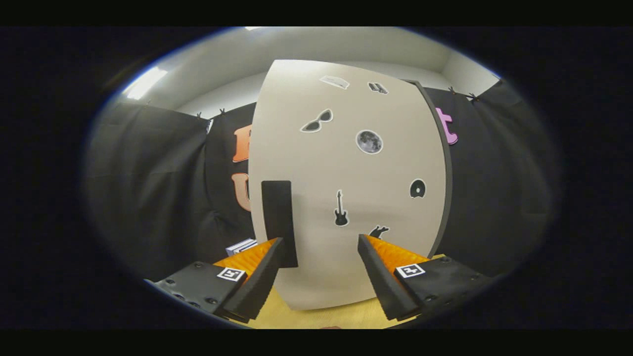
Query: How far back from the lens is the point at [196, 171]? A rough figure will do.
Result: approx. 38 inches
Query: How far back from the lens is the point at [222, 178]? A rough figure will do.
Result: approx. 39 inches
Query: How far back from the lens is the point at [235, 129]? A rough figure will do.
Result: approx. 41 inches
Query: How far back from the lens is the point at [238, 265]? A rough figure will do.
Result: approx. 4 inches
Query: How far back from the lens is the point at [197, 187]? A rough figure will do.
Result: approx. 37 inches
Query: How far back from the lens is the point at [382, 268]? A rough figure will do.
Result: approx. 4 inches
